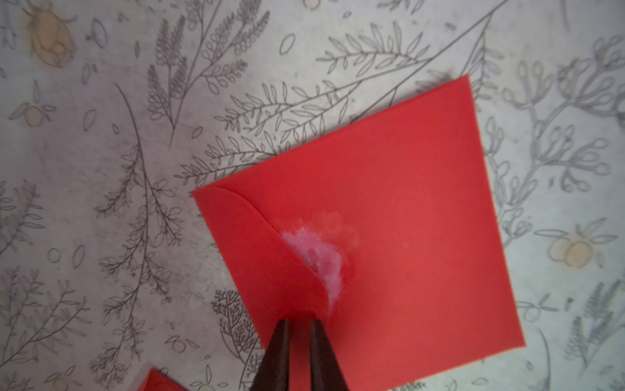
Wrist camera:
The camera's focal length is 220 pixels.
How close are the fingertips to the red envelope at (378, 194), distance-wise?
About 6.1 cm

